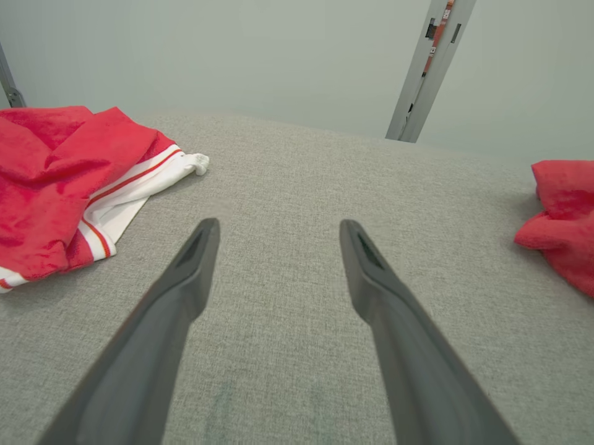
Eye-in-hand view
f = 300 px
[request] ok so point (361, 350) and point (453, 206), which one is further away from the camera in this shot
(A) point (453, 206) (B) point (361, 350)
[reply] A
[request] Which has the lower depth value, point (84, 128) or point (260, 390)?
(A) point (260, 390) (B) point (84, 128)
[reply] A
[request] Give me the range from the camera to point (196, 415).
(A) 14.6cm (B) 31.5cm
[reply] A
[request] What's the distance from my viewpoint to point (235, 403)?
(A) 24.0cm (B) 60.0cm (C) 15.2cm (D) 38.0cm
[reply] C
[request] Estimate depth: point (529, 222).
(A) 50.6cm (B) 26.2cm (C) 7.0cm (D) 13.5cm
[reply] B
